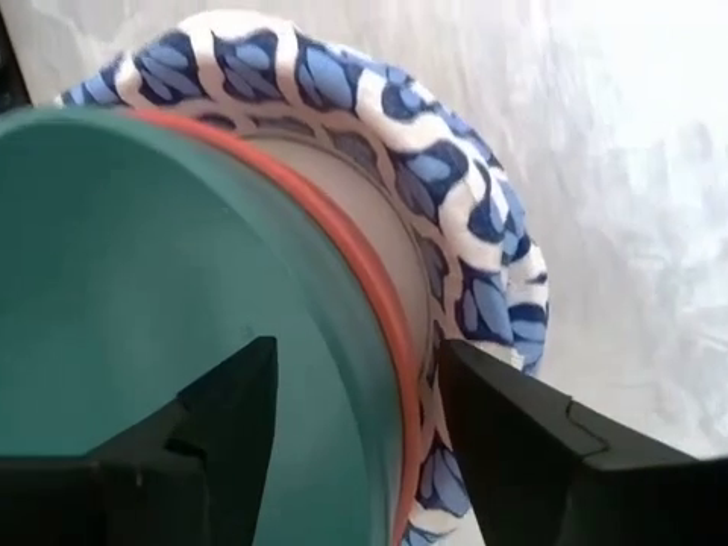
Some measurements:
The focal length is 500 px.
how far should the hand go to the side and up or down to be in front of the patterned bowl near <235, 70>
(Unit: centimeters)
left 3.2 and up 6.2
Report the distance the patterned bowl near <235, 70> lies ahead of the fingertips along the gripper's heading. (Unit: centimeters)
5.4
